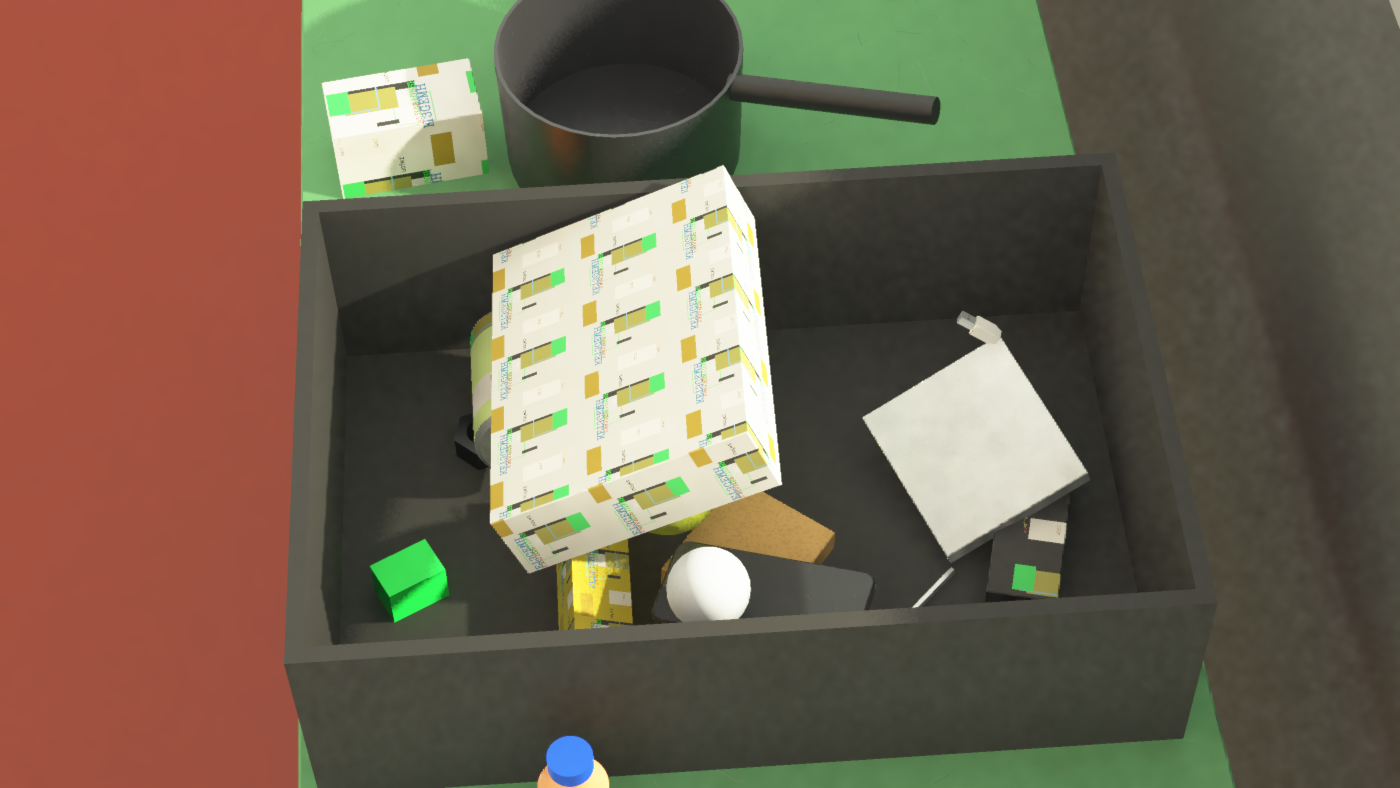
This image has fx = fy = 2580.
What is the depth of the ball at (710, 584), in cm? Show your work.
Actual size ~ 5.5 cm
Endpoints: (667, 584), (749, 584)
Size in pixels = 749 - 667 = 82 px
Distance = focal length * actual size / size in pixels = 2580 * 5.5 / 82 = 173.0 cm
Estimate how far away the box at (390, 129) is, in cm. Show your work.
Actual size ~ 12.1 cm
Endpoints: (332, 140), (481, 114)
Size in pixels = sqrt((481 - 332)**2 + (140 - 114)**2) = 151 px
Distance = focal length * actual size / size in pixels = 2580 * 12.1 / 151 = 206.7 cm
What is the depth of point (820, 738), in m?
1.76
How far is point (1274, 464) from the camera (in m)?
2.04
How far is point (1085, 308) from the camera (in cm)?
200.2
